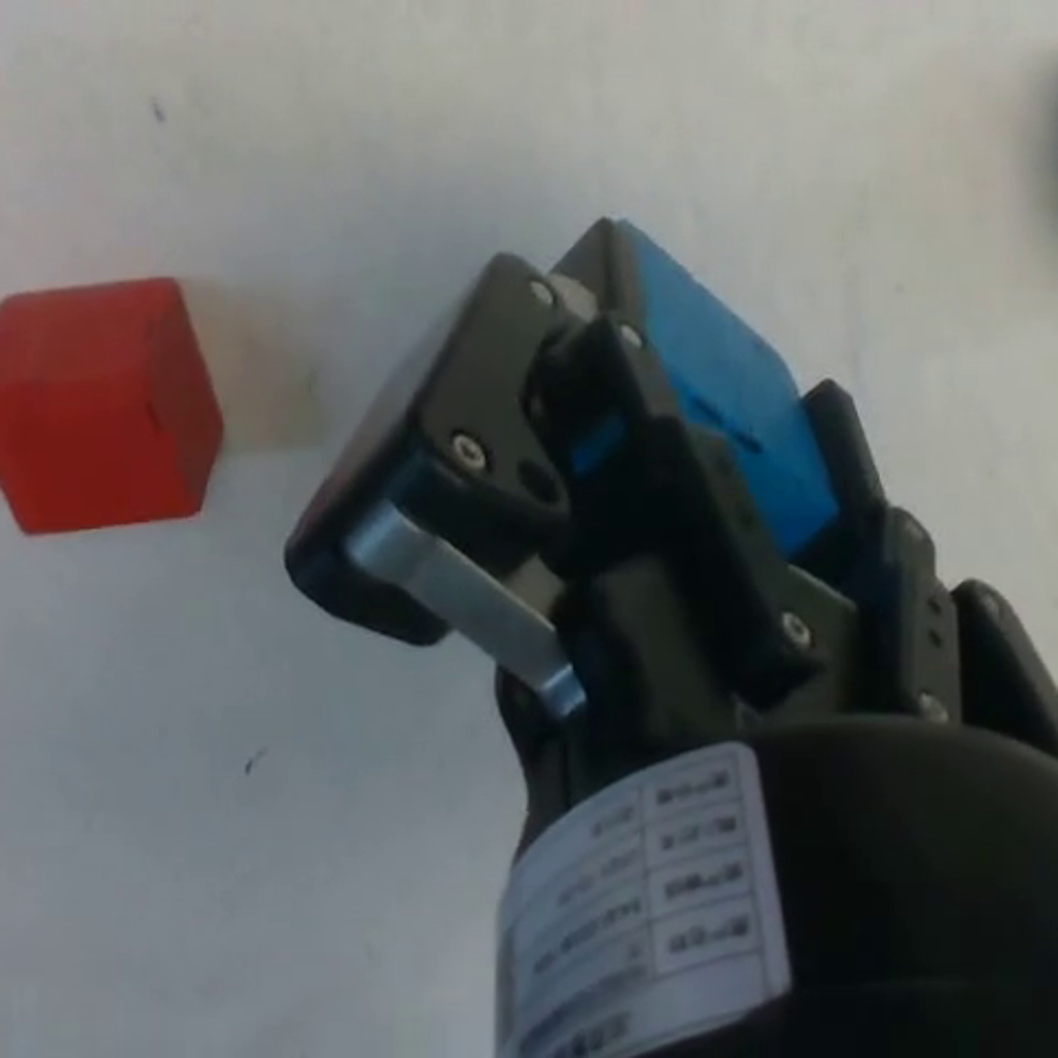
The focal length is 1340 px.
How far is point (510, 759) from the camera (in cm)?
50.7
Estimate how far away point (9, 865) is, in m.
0.538
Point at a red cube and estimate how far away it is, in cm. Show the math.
Pixel: (84, 391)
Endpoints: (73, 289), (103, 526)
Apparent span = √((103 - 73)² + (526 - 289)²) = 239 px
Physical span ≈ 6.6 cm
Distance = focal length × physical span / apparent span = 1340 × 6.6 / 239 = 37.0 cm
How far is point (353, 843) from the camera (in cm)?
53.4
